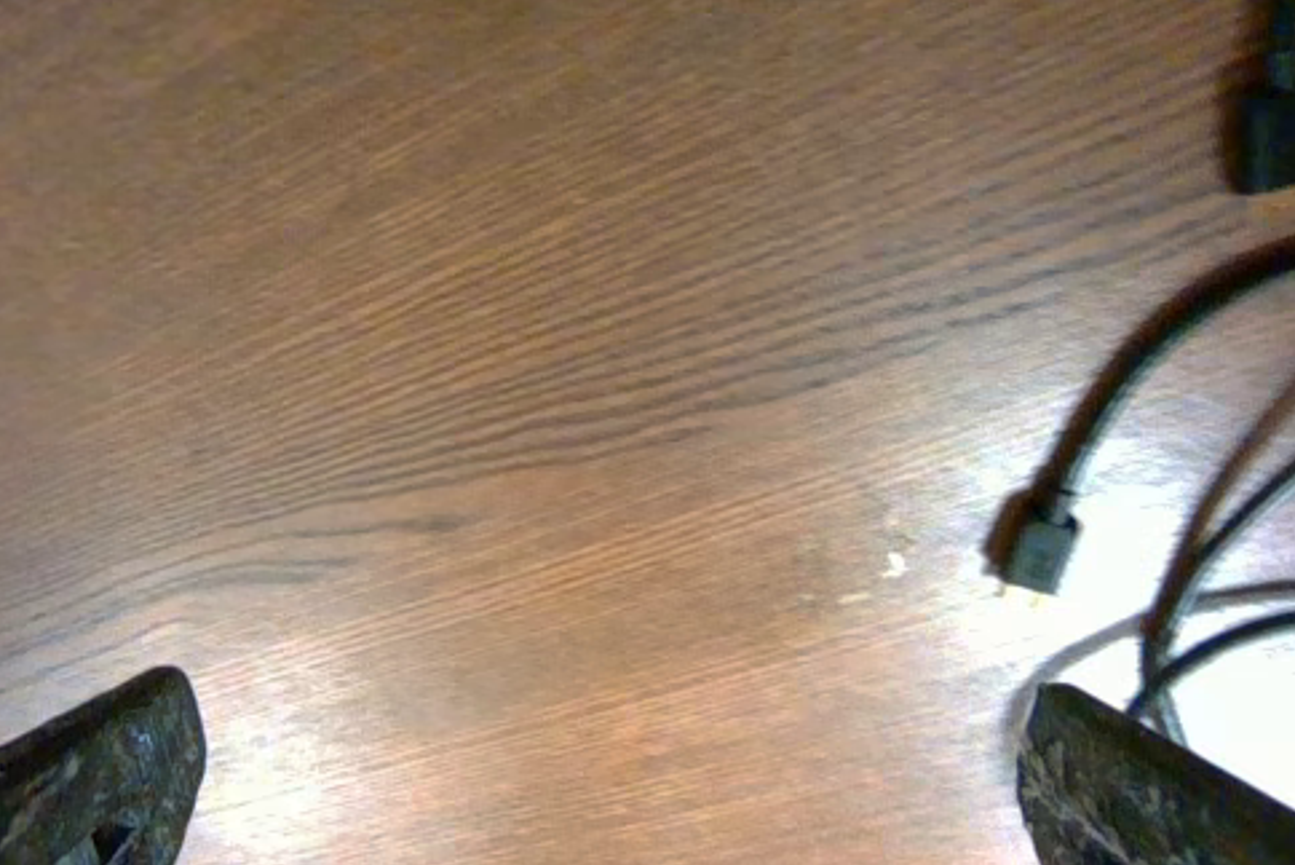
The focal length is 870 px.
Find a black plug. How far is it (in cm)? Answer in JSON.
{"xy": [1277, 143], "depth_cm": 18.1}
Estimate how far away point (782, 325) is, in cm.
21.5
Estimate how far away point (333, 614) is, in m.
0.269
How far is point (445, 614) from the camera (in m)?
0.264
